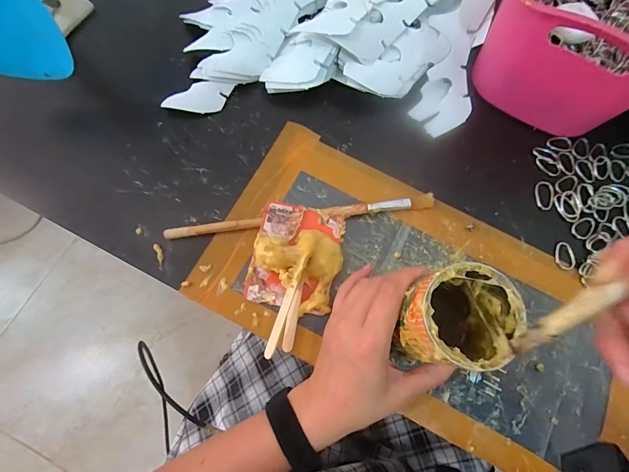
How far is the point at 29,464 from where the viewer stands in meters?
0.91

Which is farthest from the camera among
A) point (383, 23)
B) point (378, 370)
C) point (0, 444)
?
point (0, 444)

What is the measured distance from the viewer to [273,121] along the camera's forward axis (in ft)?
1.29

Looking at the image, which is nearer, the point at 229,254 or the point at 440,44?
the point at 229,254

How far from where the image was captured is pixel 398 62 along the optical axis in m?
0.39

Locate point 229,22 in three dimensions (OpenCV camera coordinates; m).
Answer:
(-0.100, -0.250, 0.399)

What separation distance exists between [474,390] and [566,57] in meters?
0.32

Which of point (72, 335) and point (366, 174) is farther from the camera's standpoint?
point (72, 335)

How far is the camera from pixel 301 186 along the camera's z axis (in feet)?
1.20

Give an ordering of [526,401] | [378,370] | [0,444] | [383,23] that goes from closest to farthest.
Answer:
[378,370] → [526,401] → [383,23] → [0,444]

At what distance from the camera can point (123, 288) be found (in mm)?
1037

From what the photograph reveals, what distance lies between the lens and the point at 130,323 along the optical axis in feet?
3.34

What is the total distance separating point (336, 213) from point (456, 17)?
271 millimetres

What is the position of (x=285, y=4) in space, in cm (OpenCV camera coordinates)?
(-3.5, -27.4, 40.3)

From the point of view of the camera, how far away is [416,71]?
0.39 meters

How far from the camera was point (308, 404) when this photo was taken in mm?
273

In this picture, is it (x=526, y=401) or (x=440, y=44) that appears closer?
(x=526, y=401)

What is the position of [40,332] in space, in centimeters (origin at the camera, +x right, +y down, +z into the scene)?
(-82.0, 28.8, 101.4)

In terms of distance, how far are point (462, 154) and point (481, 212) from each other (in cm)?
7.2

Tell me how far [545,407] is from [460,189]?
22.3 cm

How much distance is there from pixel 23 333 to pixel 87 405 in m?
0.30

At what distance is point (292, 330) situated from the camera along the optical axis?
1.020 feet

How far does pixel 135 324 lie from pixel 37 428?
14.19 inches
